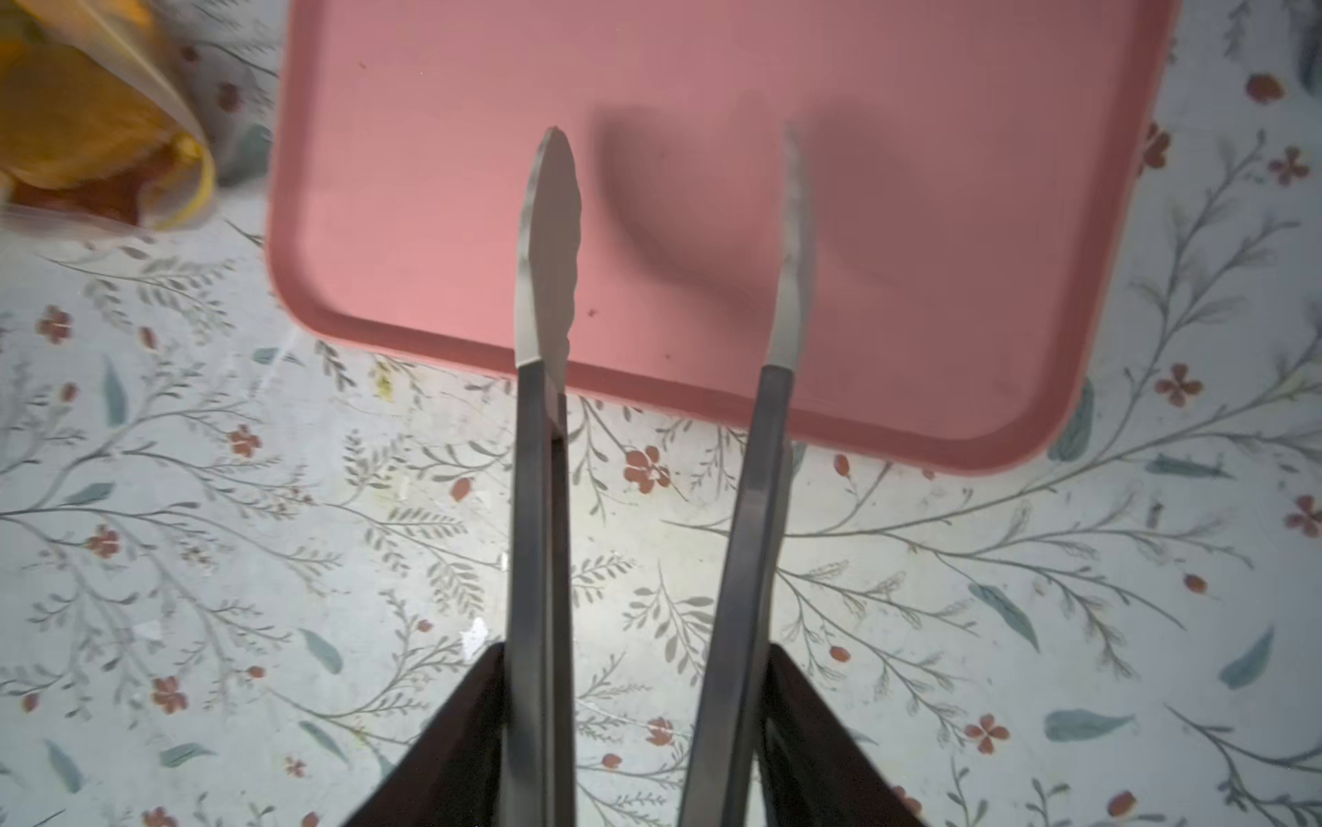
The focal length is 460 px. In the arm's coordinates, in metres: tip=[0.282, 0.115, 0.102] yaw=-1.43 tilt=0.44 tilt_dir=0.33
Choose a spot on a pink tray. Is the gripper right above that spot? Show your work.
Pink tray: at (966, 110)
Where the gripper would land: (664, 533)
Offset right in the picture ≈ 0.108 m
Offset up in the picture ≈ 0.148 m
Picture right, in the arm's axes = (cos(yaw), sin(yaw)) = (cos(-1.43), sin(-1.43)) = (0.140, -0.990)
Picture up, in the arm's axes = (-sin(yaw), cos(yaw)) = (0.990, 0.140)
Move = offset right × picture right + offset up × picture up = 0.108 × (0.140, -0.990) + 0.148 × (0.990, 0.140) = (0.162, -0.086) m
New position = tip + move = (0.282, 0.115) + (0.162, -0.086) = (0.444, 0.029) m
Length of the move = √(0.162² + (-0.086)²) = 0.183 m
Lined up (within 0.02 m)? 0.183 ≥ 0.02, so no
